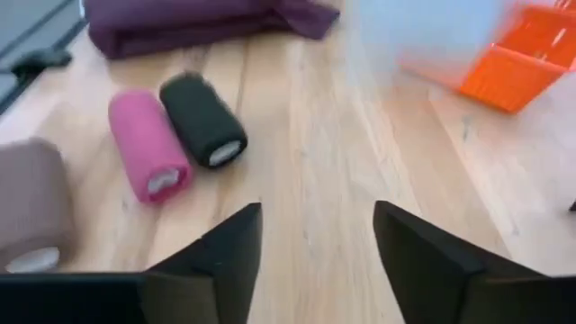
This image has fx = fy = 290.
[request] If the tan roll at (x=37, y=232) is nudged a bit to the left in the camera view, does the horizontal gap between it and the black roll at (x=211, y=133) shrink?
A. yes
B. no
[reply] B
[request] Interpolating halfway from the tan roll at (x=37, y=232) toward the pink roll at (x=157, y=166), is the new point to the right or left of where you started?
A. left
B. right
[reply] B
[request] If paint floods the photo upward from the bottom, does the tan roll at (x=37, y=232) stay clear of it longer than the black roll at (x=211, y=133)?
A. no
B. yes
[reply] A
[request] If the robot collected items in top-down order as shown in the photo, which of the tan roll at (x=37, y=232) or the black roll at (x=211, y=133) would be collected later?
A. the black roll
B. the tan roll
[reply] B
